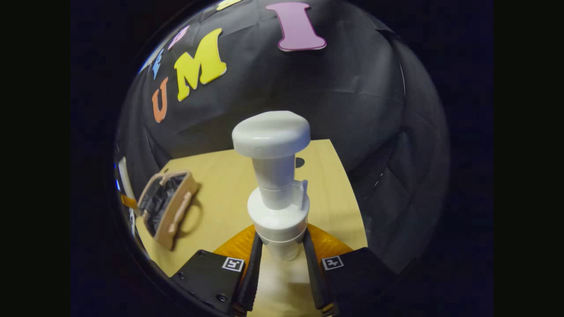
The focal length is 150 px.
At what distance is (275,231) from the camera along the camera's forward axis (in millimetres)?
87

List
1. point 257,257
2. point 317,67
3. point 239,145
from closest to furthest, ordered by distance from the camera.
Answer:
point 239,145 < point 257,257 < point 317,67

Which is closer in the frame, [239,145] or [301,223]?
[239,145]

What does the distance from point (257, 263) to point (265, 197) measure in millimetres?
58

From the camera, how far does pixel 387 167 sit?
2.110ft

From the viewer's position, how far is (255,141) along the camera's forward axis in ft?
0.183

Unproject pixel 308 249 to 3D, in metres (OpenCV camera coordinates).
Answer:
(0.022, 0.068, 0.095)

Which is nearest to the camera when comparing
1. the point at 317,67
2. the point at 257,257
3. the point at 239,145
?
the point at 239,145

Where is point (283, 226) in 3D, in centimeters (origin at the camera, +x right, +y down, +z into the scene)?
(0.3, 3.8, 8.5)

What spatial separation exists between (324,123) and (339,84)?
0.207 metres

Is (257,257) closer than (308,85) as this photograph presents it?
Yes

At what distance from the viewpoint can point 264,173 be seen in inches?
2.77

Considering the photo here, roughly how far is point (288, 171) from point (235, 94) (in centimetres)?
60.6

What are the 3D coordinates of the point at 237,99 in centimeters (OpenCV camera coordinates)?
(-18.1, -35.2, 52.8)

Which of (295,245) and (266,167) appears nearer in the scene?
(266,167)

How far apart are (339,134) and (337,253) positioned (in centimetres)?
61.7

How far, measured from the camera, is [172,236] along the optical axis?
0.943 feet

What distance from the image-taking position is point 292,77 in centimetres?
44.6

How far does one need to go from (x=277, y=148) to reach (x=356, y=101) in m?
0.615

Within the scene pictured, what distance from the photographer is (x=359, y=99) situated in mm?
463

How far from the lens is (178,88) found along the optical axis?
475mm

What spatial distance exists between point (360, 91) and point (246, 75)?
1.532 ft

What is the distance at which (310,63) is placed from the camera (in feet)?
1.282
